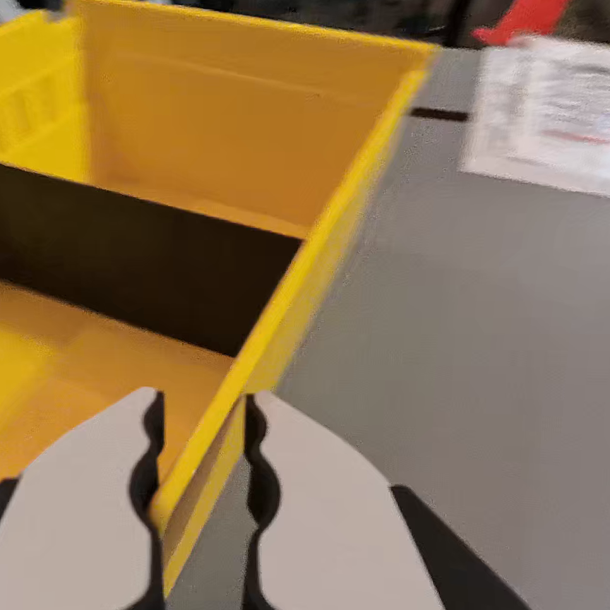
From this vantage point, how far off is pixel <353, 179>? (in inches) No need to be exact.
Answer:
It's about 8 inches away.
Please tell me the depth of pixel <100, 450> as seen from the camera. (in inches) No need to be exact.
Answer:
Pixel <100, 450> sits about 4 inches away.
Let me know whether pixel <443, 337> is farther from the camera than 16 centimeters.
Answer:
yes
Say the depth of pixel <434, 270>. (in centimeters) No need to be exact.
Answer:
Estimated at 34 centimeters.
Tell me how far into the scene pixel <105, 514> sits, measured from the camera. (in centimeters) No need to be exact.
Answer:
8 centimeters from the camera.
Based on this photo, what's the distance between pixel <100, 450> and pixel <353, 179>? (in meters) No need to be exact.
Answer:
About 0.14 meters.
